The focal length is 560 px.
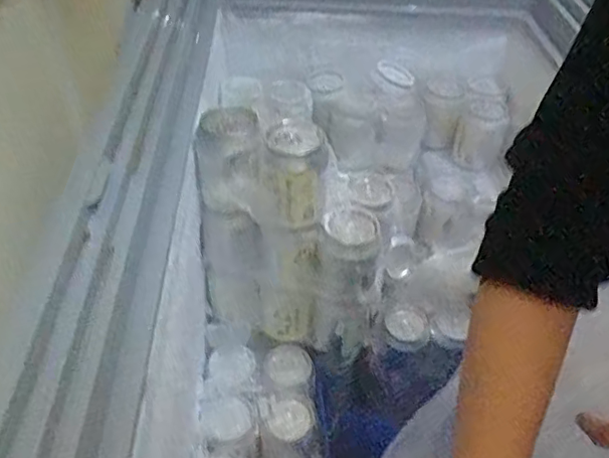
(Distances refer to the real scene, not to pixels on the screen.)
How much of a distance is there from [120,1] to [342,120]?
33.2 centimetres

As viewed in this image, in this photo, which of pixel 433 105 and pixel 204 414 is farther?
pixel 433 105

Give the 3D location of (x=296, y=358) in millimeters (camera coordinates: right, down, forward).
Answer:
(-9, 157, 674)

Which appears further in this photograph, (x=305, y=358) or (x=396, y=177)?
(x=396, y=177)

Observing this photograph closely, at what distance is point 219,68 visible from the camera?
0.73 meters

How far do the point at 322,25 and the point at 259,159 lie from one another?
36.8cm

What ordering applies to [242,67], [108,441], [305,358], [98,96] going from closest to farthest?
1. [108,441]
2. [305,358]
3. [242,67]
4. [98,96]

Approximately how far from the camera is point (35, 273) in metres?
0.32

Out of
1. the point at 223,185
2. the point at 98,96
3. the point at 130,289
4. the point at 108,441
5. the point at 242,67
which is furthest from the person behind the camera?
the point at 98,96

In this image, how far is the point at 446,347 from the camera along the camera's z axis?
69.6cm

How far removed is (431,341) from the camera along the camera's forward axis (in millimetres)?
706

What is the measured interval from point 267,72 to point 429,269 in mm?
352

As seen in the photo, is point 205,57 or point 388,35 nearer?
point 205,57

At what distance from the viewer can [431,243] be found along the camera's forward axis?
2.601 ft

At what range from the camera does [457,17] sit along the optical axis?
2.752 ft

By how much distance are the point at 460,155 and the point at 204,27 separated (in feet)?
1.29

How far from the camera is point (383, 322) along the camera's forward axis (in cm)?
72.0

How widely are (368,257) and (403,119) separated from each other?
1.084 feet

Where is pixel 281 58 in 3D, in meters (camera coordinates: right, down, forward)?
(-0.032, -0.239, 0.794)

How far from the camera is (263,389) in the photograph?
0.64 metres

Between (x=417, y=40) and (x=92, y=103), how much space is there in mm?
498

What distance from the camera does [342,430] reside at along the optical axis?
644mm

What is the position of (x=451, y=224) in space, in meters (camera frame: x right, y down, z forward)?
(0.209, -0.006, 0.793)
